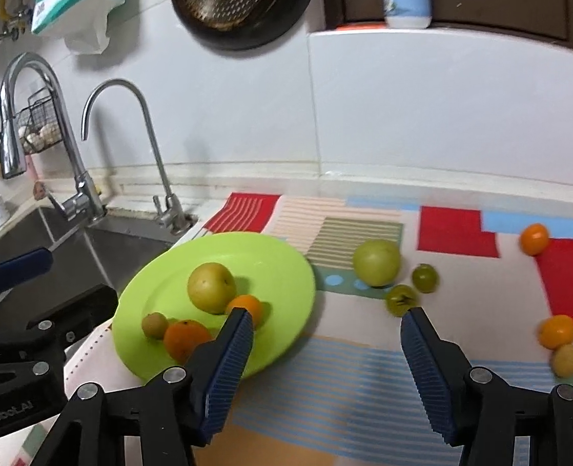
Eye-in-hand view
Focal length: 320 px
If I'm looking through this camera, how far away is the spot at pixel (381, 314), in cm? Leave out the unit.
28.3

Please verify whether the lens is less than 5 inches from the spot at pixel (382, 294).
No

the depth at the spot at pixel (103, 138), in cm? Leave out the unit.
62.0

